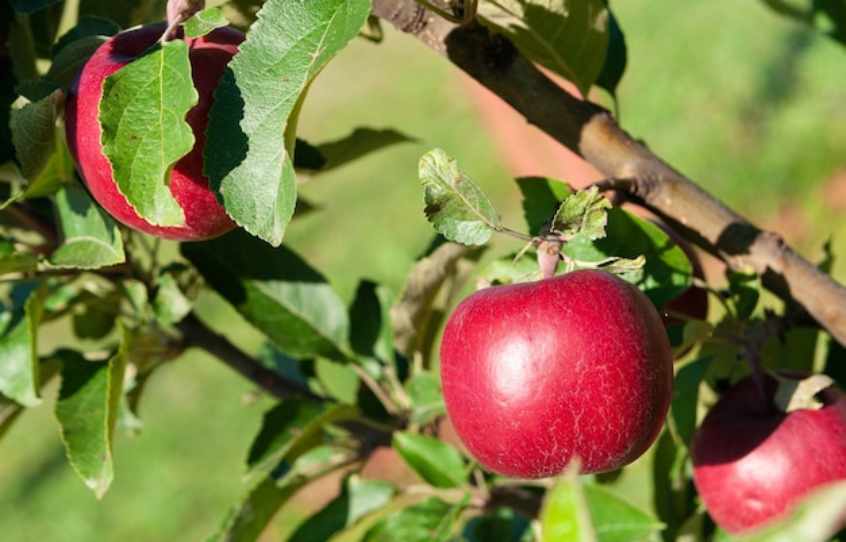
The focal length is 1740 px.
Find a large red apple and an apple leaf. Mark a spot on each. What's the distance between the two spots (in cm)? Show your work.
Large red apple: at (557, 373), depth ≈ 59.0 cm
Apple leaf: at (149, 129), depth ≈ 57.9 cm
Gap across the image ≈ 15.9 cm
Depth gap = 59.0 - 57.9 = 1.1 cm
Distance = sqrt(gap across the image^2 + depth gap^2) = sqrt(15.9^2 + 1.1^2) = 15.9 cm
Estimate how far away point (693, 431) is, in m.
0.722
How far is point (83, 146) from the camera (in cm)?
61.7
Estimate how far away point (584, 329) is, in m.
0.587
